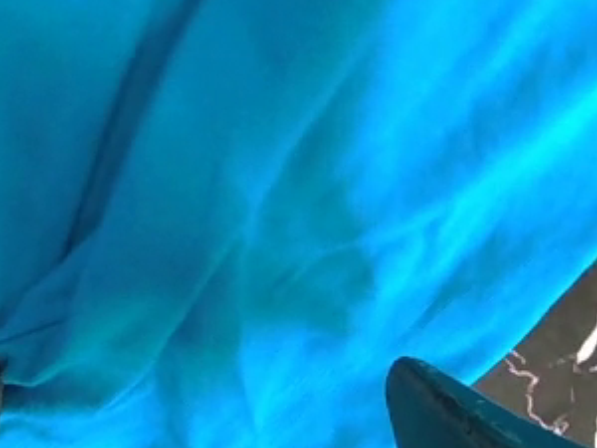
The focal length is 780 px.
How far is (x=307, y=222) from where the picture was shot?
133 mm

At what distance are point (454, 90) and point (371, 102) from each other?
0.01 m

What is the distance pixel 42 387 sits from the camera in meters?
0.14

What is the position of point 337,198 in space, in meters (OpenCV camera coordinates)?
(0.006, -0.004, 0.132)

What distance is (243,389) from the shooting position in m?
0.15

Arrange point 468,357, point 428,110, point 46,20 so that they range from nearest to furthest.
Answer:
point 46,20
point 428,110
point 468,357

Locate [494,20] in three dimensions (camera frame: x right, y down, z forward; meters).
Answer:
(0.029, -0.030, 0.122)

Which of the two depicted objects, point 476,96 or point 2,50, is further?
point 476,96

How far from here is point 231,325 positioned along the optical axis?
14.2 centimetres

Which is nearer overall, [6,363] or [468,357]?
[6,363]

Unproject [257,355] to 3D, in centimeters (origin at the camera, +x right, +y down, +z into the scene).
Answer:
(-0.8, 2.5, 14.9)

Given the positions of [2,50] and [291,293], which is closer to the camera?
[2,50]

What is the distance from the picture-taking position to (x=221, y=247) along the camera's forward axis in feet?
0.42

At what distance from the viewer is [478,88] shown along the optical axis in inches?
5.08

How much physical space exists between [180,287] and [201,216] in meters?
0.01

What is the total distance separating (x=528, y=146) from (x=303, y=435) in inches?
3.08

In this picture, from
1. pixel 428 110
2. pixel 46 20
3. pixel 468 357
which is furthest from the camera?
pixel 468 357

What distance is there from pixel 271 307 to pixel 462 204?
39 mm

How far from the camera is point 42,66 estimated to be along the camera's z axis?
10.8 cm

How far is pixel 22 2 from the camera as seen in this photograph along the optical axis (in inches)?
3.98

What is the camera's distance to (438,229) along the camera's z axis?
0.14m

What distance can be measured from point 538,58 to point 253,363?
7.3cm
